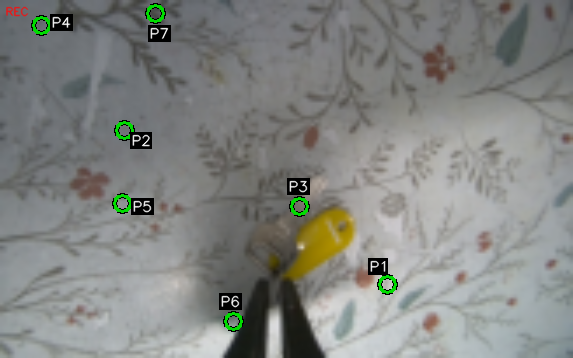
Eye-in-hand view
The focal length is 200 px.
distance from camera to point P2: 9 cm
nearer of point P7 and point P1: point P7
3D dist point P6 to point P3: 7 cm
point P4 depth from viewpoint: 8 cm
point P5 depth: 9 cm
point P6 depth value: 10 cm
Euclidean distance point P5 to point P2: 3 cm
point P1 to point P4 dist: 20 cm
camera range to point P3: 10 cm
